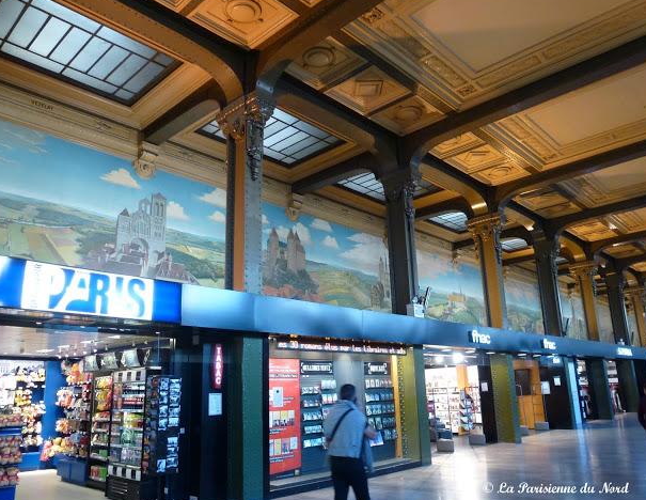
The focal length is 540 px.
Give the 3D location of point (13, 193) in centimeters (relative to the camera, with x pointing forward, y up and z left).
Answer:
(953, 100, 551)

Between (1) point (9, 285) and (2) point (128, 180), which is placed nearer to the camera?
(1) point (9, 285)

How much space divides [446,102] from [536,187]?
18.1ft

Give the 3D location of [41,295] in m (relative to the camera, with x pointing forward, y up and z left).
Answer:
(6.04, -0.51, 3.18)

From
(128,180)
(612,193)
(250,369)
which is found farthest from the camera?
(612,193)

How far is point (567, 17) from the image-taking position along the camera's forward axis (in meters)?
9.25

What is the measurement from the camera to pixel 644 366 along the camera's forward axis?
2593 cm

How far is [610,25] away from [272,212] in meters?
8.47

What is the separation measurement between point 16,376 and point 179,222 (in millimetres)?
4436

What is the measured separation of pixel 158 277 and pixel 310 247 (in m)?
4.94

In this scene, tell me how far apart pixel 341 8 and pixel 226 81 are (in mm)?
2472

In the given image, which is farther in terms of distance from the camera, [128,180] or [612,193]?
[612,193]

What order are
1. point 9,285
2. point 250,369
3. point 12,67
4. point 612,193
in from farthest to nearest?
point 612,193, point 12,67, point 250,369, point 9,285

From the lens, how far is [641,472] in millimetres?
8711

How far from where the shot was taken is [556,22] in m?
9.36

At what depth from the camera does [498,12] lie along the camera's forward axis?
29.6ft

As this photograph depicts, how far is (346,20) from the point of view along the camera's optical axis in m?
8.18

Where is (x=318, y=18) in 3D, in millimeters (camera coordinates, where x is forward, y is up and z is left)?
(8332, 3582, 67)

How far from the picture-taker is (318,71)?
1015 centimetres

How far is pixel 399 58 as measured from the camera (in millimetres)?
9843

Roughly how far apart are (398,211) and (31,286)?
8.44m

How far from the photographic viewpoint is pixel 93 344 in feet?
29.1
